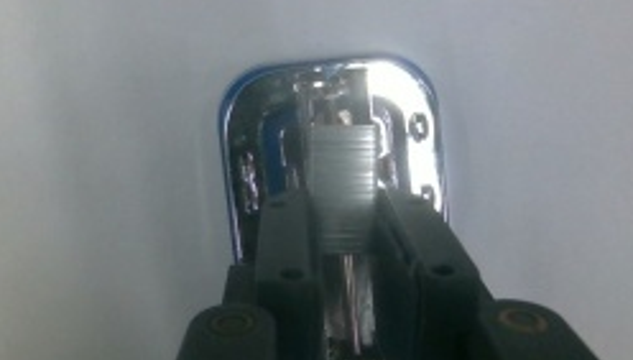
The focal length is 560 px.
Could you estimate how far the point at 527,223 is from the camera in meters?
0.15

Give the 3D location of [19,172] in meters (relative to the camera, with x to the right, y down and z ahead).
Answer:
(-0.083, -0.002, 0.151)

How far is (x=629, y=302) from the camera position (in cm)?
15.6

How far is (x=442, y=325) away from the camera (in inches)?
2.91

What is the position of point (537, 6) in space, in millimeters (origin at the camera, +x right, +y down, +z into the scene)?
(59, -47, 153)

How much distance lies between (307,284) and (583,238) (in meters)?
0.11

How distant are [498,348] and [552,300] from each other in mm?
102

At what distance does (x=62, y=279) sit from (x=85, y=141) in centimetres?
3.9

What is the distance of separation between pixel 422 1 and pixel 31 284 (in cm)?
13.4

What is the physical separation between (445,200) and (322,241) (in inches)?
2.19

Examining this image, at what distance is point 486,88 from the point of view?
15.3cm

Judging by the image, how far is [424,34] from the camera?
15.3cm

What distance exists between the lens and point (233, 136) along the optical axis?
13.7 centimetres

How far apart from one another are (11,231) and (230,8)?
87mm

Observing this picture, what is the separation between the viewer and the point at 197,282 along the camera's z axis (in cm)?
15.3

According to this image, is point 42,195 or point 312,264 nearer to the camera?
point 312,264

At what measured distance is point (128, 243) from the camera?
15.2 cm

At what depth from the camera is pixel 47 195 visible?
0.15m

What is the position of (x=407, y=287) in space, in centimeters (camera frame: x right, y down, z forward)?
(1.3, 1.5, 7.9)

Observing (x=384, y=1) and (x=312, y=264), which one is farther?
(x=384, y=1)
